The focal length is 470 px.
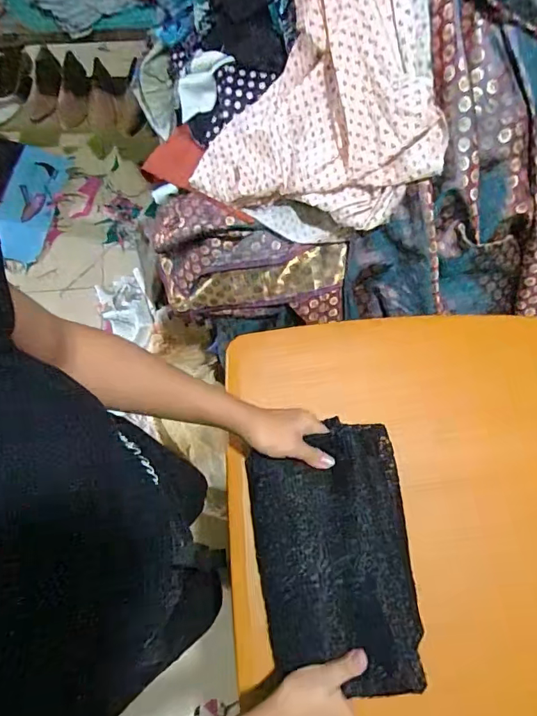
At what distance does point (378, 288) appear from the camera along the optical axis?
78.7cm

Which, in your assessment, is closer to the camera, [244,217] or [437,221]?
[437,221]

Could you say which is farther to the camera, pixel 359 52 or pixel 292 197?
pixel 292 197

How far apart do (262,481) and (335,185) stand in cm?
42.0

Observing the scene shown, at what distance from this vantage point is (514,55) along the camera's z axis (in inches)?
23.82

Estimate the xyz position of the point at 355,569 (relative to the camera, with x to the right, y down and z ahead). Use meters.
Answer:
(0.090, 0.218, 0.481)

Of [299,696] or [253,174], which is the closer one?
[299,696]

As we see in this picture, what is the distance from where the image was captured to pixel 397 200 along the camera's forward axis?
2.194 feet

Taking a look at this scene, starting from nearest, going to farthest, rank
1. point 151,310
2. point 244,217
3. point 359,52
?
point 359,52 → point 244,217 → point 151,310

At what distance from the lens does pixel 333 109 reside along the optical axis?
64.5 cm

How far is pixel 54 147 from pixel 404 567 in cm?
172.7

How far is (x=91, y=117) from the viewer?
1.426 metres

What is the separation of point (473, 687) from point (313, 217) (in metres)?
0.705

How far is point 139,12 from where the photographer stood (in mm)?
963

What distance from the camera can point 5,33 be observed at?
983mm

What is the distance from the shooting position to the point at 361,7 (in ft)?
1.947

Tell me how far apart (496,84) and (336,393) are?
45.8cm

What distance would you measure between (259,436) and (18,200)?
1.492 m

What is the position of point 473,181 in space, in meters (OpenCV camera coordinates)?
(0.276, -0.238, 0.637)

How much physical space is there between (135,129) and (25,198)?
0.492 meters

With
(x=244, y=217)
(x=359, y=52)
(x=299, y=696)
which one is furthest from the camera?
(x=244, y=217)

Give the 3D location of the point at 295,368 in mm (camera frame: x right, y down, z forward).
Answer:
(39, 15, 686)

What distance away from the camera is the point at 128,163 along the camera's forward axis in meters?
1.663
